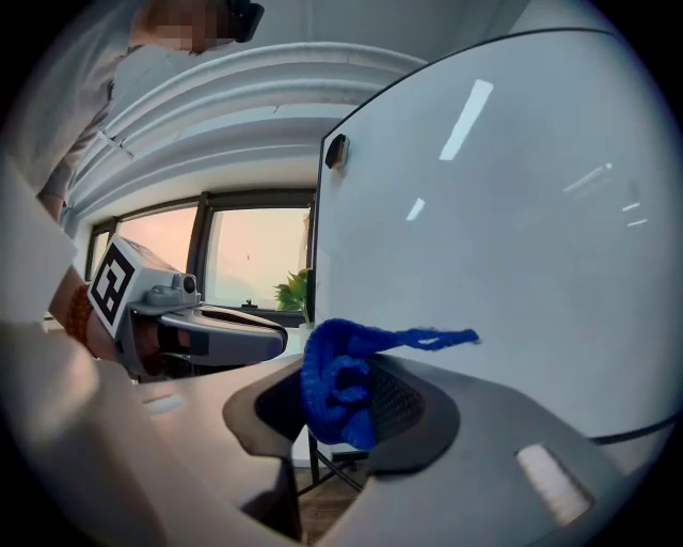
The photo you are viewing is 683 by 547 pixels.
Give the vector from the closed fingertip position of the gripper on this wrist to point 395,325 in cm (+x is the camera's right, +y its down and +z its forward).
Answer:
(11.6, 5.8, 20.8)

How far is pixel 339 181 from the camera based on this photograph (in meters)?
0.48

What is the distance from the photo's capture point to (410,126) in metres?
0.30

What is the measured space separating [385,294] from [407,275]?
6.3 centimetres

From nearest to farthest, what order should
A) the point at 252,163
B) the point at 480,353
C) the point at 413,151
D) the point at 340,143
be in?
the point at 480,353, the point at 413,151, the point at 340,143, the point at 252,163

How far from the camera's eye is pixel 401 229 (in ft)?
1.04

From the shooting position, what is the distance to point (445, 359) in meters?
0.24

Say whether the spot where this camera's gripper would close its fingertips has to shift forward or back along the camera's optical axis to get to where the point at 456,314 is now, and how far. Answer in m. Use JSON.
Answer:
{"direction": "forward", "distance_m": 0.128}

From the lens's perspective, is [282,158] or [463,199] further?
[282,158]

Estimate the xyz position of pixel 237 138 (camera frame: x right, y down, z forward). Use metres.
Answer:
(-0.675, -0.858, 0.750)

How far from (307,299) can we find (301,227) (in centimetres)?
70.1

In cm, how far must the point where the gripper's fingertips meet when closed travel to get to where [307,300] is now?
44.2

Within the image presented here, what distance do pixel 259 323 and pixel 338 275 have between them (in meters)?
0.33

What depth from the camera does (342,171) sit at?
47.4 centimetres

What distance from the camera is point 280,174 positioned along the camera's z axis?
0.91 m

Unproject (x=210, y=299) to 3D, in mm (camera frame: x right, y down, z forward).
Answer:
(-940, 199, 957)

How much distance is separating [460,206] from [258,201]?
3.930ft

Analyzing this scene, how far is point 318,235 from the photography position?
53.8 cm

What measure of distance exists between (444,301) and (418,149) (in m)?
0.33

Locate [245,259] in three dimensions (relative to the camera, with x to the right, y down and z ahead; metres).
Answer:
(-0.666, -0.088, 1.015)

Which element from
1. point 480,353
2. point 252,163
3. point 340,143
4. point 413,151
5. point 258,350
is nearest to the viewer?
point 258,350

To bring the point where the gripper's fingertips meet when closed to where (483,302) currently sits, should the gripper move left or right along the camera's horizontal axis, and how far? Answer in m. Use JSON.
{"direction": "right", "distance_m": 0.231}

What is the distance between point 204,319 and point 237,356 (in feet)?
0.12

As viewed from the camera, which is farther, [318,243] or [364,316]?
[318,243]

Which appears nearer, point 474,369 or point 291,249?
point 474,369

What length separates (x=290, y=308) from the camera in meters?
0.59

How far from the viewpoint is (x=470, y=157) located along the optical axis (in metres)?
0.21
